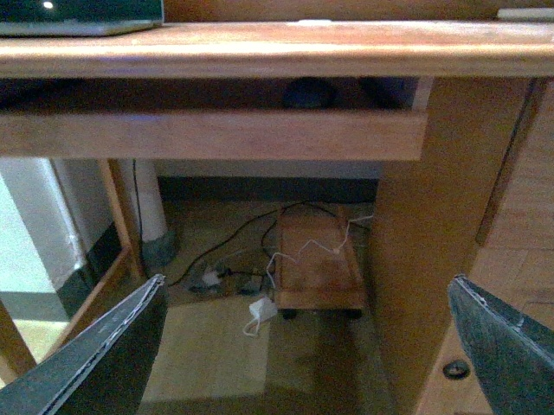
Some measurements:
**Question:** Tell me the distance from the viewpoint to the surface at (103, 281). I need it in centimetres. Leave out the unit.
**Answer:** 105.4

**Question:** The surface at (354, 280) nearer to the lens than the surface at (279, 144)?
**Answer:** no

**Question:** Does the surface at (235, 290) fall at a range of less than 200 cm from the camera?
**Answer:** yes

**Question:** Please report the distance between the lens and the surface at (102, 268). I need it in centimetres. Leave out the unit.
**Answer:** 110.4

**Question:** The surface at (141, 194) nearer to the lens than the surface at (254, 388)?
**Answer:** no

**Question:** how far apart the surface at (141, 194) and the surface at (254, 388)
I need it in centimetres. Leave out the unit.
**Answer:** 66.4

